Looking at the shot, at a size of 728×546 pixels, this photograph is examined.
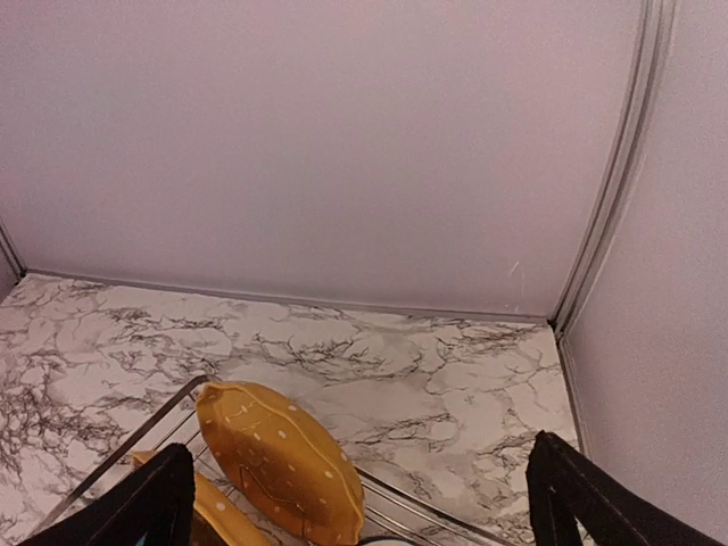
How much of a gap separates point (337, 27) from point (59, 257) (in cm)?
74.1

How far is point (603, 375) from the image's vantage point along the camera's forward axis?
1.487 ft

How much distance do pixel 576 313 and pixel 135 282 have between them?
791 mm

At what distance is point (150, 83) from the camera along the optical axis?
44.9 cm

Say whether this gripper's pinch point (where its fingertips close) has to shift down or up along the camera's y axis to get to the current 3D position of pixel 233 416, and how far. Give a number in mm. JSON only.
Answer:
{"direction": "down", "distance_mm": 85}

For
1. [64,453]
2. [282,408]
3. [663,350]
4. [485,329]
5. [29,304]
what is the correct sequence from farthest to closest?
1. [29,304]
2. [485,329]
3. [64,453]
4. [663,350]
5. [282,408]

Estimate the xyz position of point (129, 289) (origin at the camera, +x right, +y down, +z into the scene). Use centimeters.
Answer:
(-42.8, 3.7, 66.1)

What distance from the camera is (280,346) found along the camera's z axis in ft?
1.852

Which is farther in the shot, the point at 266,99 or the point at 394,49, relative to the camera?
the point at 266,99

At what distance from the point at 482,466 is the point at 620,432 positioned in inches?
7.15

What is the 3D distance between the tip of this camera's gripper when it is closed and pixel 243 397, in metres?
0.242

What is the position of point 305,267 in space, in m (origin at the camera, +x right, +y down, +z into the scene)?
(-0.077, -0.003, 0.616)

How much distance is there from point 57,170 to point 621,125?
89.5cm

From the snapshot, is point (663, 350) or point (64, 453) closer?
point (663, 350)

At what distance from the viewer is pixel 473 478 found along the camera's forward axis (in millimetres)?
400

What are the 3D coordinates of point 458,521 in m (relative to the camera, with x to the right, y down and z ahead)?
(0.115, 0.276, 0.359)

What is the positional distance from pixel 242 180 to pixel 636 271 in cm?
54.3

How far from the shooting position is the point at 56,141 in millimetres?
518

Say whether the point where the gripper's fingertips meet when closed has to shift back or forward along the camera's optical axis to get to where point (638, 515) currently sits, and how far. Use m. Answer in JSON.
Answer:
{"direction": "back", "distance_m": 0.044}

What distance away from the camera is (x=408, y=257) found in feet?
1.899

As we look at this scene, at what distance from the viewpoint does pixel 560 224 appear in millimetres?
506

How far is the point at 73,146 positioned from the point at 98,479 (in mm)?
519

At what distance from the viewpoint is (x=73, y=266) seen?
700 mm

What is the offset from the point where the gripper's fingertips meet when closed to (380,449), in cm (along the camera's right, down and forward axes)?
(3.0, 16.3, 34.1)

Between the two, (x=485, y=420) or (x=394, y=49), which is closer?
(x=394, y=49)

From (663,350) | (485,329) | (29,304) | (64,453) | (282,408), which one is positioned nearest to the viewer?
(282,408)

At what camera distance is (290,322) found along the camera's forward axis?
602 mm
